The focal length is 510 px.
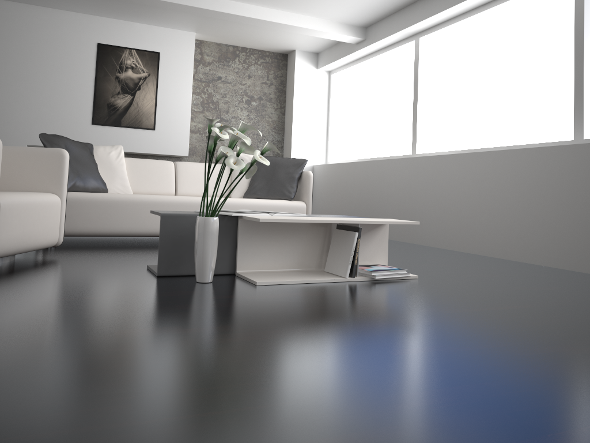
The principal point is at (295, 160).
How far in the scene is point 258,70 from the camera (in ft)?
24.0

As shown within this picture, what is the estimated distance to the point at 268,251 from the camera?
8.98ft

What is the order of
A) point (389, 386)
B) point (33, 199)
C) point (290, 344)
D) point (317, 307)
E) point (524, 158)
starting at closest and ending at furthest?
1. point (389, 386)
2. point (290, 344)
3. point (317, 307)
4. point (33, 199)
5. point (524, 158)

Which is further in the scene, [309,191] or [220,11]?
[220,11]

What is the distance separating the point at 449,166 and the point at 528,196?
91 cm

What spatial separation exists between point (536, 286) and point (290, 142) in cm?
479

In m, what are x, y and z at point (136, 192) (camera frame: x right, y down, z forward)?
(-1.40, 0.29, 4.48)

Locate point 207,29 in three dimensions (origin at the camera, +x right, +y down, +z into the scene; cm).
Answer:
(-112, -168, 652)

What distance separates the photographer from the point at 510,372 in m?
1.32

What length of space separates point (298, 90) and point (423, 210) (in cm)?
298

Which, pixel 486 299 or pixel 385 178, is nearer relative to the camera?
pixel 486 299

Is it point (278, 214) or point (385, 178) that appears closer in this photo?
point (278, 214)

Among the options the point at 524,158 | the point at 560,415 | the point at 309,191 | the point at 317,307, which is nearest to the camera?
the point at 560,415

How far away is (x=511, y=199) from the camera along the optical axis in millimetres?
3993

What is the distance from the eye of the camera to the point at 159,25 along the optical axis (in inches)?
254

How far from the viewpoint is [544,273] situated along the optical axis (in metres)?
3.27

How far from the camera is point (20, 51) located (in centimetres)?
583

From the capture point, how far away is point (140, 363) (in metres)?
1.26

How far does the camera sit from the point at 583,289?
8.84 ft

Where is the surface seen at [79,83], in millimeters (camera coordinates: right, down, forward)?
(-2582, -923, 6070)

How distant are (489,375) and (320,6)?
4818 mm

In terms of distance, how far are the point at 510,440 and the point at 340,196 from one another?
219 inches

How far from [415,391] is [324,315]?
2.38 ft
